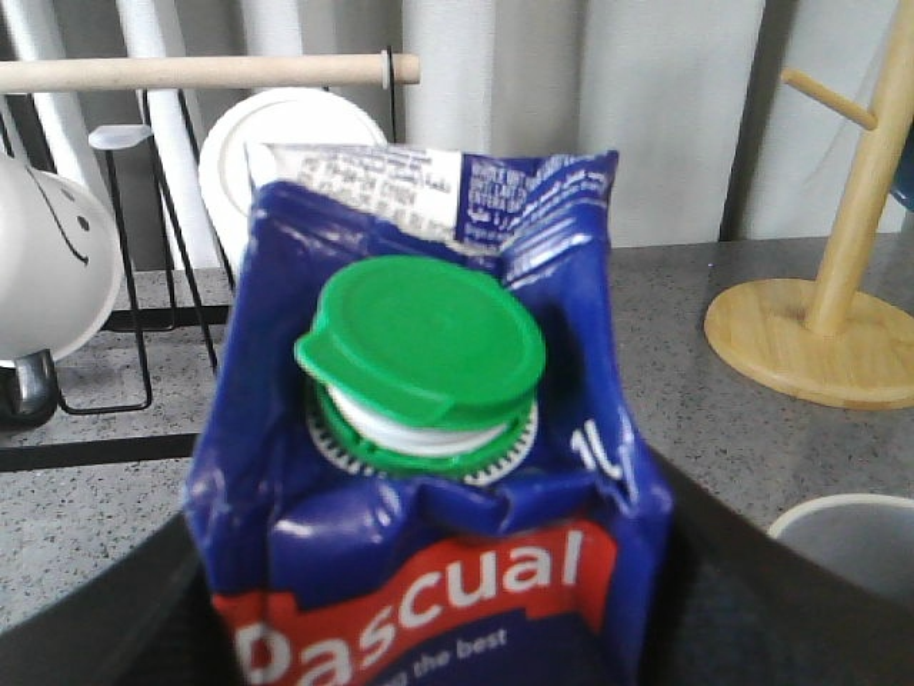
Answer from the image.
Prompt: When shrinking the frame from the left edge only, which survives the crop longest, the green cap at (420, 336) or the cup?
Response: The cup.

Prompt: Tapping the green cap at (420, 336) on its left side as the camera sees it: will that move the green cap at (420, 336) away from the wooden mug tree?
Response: No.

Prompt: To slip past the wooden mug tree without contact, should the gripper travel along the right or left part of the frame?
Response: Left.

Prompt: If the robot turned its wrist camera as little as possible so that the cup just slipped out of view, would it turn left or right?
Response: Left.

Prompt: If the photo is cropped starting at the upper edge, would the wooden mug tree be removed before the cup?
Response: Yes.

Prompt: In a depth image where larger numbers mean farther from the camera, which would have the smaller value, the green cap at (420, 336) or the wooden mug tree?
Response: The green cap.

